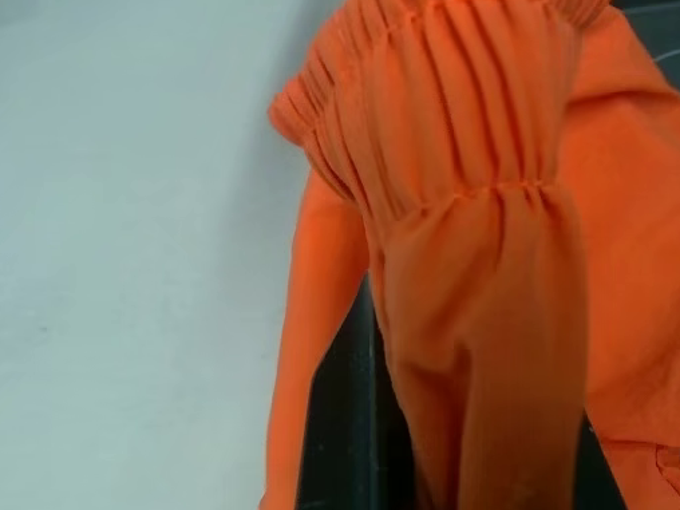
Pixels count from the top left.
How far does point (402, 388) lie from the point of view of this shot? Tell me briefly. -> Somewhere near 66 mm.
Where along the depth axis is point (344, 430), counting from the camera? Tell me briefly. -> It's 64 mm away.
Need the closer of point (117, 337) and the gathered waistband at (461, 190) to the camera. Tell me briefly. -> The gathered waistband at (461, 190) is closer to the camera.
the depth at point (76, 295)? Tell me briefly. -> Looks like 285 mm.
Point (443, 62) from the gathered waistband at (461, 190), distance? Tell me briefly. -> Around 15 mm.
